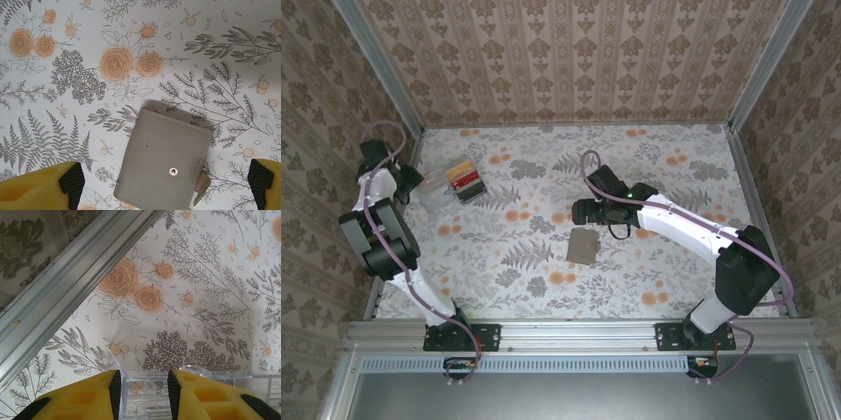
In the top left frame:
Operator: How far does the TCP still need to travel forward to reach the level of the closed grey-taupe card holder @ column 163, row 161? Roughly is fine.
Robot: 8cm
